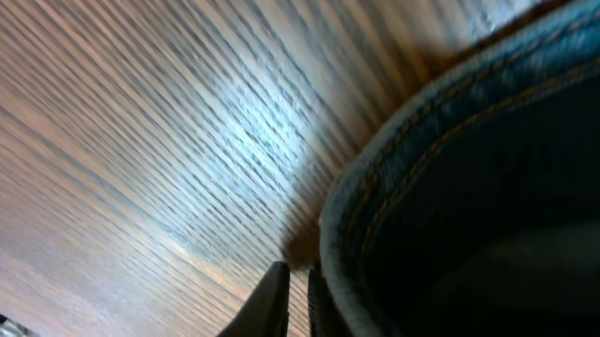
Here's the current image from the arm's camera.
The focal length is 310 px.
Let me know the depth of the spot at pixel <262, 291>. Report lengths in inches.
approximately 2.8 in
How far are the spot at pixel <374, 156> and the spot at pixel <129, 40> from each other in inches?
approximately 2.3 in
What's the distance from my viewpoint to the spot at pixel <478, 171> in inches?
approximately 2.4 in
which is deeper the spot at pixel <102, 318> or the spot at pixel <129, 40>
the spot at pixel <102, 318>
